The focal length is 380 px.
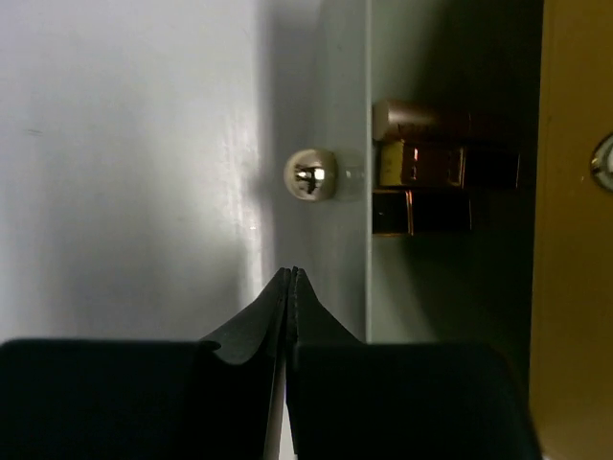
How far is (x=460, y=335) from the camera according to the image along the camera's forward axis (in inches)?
8.03

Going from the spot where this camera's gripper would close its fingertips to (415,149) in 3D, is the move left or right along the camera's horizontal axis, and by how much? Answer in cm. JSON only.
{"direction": "right", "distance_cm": 6.0}

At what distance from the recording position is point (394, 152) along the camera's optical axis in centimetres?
18.8

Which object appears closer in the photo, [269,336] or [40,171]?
[269,336]

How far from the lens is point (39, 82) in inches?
6.87

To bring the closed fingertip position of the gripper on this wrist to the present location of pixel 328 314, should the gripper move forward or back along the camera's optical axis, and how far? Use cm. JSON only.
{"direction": "back", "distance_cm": 5.2}

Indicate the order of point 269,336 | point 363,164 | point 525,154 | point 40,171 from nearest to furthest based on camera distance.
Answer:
point 269,336, point 363,164, point 40,171, point 525,154

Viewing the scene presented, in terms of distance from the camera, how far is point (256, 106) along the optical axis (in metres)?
0.203

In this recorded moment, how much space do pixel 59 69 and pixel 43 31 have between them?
0.058 ft

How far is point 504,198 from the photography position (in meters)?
0.202

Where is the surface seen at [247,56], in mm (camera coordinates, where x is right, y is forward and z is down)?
(-32, 200, -96)

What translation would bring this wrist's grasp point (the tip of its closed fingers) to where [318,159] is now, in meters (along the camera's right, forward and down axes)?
(0.011, 0.000, -0.047)

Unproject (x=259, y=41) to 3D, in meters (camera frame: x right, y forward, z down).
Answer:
(-0.026, 0.201, -0.105)

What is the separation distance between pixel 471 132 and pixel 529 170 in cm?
4.0

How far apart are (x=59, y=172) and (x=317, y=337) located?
0.540 ft

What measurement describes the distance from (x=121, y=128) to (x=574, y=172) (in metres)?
0.194

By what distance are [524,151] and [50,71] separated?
0.243 metres

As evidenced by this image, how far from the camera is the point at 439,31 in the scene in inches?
7.99

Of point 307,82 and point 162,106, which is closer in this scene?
point 162,106

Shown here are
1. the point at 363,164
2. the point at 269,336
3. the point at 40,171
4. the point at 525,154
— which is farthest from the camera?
the point at 525,154

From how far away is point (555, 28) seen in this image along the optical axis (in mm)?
130

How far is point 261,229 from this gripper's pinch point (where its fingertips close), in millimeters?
65

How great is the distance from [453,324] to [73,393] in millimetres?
204

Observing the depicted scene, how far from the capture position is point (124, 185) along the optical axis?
188 millimetres

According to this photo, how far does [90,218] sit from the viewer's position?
0.184 meters

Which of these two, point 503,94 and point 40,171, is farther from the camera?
point 503,94

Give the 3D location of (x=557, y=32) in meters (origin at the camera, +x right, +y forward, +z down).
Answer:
(0.087, 0.129, -0.071)
